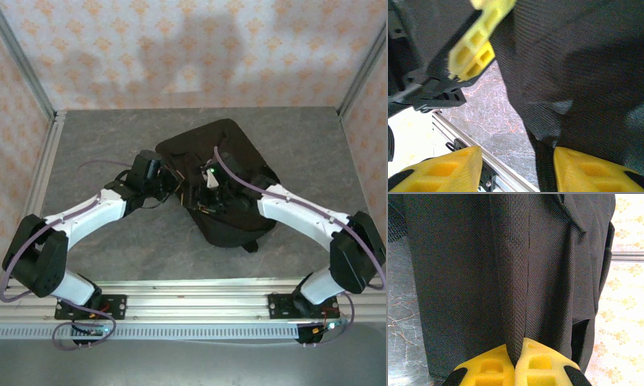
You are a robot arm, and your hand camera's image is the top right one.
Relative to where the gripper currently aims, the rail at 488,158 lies 3 in to the left and 10 in down.
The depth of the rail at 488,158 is 15 in.
